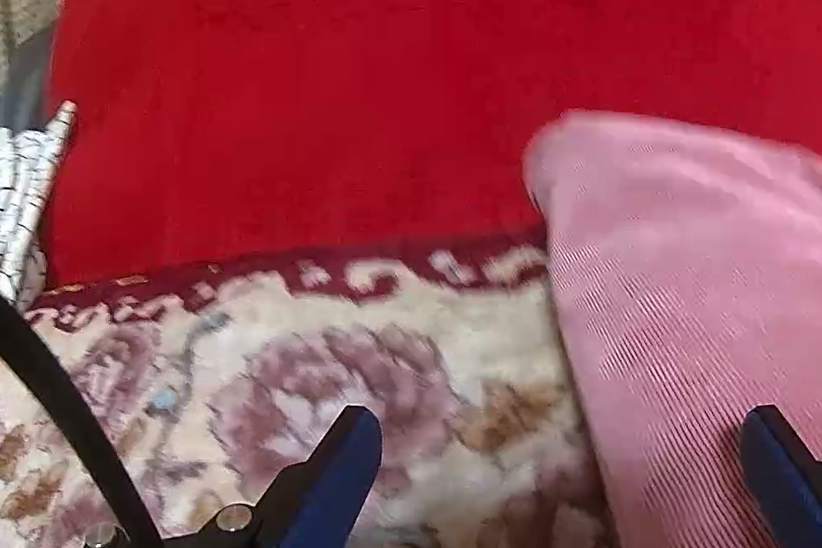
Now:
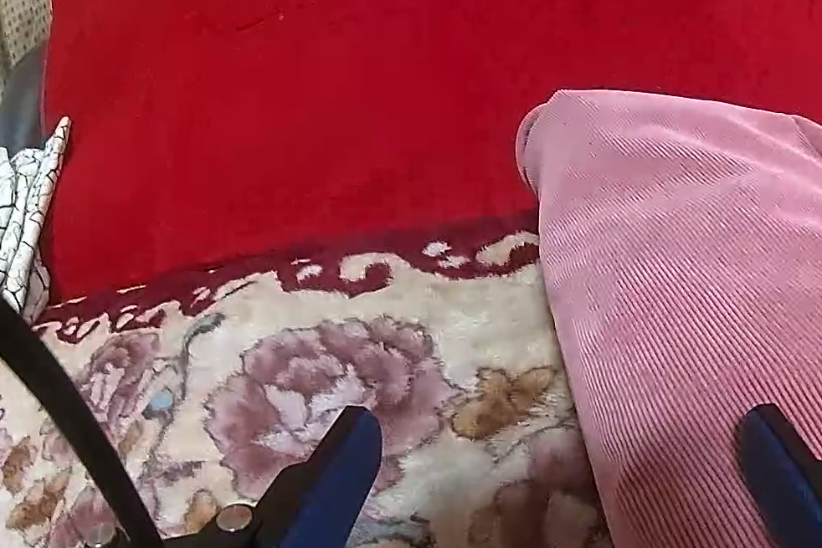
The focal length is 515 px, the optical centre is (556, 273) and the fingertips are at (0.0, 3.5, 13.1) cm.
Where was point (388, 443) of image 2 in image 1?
[395, 451]
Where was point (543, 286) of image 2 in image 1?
[552, 305]
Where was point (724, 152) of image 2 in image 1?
[731, 185]
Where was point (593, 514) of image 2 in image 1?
[600, 527]
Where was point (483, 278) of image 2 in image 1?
[490, 293]
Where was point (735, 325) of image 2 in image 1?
[741, 347]
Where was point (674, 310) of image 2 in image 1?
[683, 330]
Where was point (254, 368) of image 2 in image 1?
[261, 372]
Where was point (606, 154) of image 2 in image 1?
[617, 183]
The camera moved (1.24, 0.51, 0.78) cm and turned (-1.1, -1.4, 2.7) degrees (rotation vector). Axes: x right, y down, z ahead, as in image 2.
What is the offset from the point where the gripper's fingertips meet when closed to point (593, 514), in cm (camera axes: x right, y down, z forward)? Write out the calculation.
Match in image 1: (600, 527)
Lens distortion: large, but it mostly cancels out here
Without the rotation = (600, 527) rotated by (1.1, 1.4, -2.7) degrees = (624, 513)
Disparity in x = 624 - 593 = 31 px
Pixels from centre = 624 - 556 = 68 px
Depth = (focal length * move right - pixels from centre * move ahead) / disparity = (515 * 1.24 - 68 * 0.78) / 31 = (638.6 - 53.04) / 31 = 585.56 / 31 = 18.9 cm
Right of the camera ~ 1.5 cm
Down from the camera ~ 9.6 cm
From the fingertips = (right, down, depth) - fingertips = (1.5, 9.6, 18.9) - (0.0, 3.5, 13.1) = (1.5, 6.1, 5.8) cm
Between the fingers? no
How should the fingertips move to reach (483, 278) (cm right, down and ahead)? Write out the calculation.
Match in image 1: (490, 293)
Lens distortion: small
Without the rotation = (490, 293) rotated by (1.1, 1.4, -2.7) degrees = (504, 286)
Disparity in x = 504 - 483 = 21 px
Pixels from centre = 504 - 556 = -52 px
Depth = (focal length * move right - pixels from centre * move ahead) / disparity = (515 * 1.24 - (-52) * 0.78) / 21 = (638.6 - (-40.56)) / 21 = 679.16 / 21 = 32.3 cm
Right of the camera = (x - centre x) * depth / focal length = (483 - 556) * 32.3 / 515 = -4.6 cm
Down from the camera = (y - centre y) * depth / focal length = (278 - 273) * 32.3 / 515 = 0.3 cm
From the fingertips = (right, down, depth) - fingertips = (-4.6, 0.3, 32.3) - (0.0, 3.5, 13.1) = (-4.6, -3.2, 19.2) cm
Between the fingers? no
